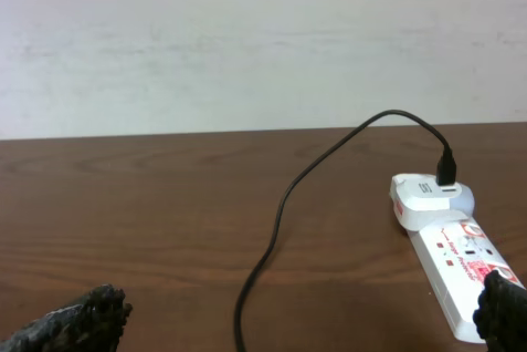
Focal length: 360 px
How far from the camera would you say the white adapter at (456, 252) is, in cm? Approximately 30.8 cm
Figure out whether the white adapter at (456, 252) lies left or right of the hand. Right
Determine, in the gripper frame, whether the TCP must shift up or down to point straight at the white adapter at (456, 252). Down
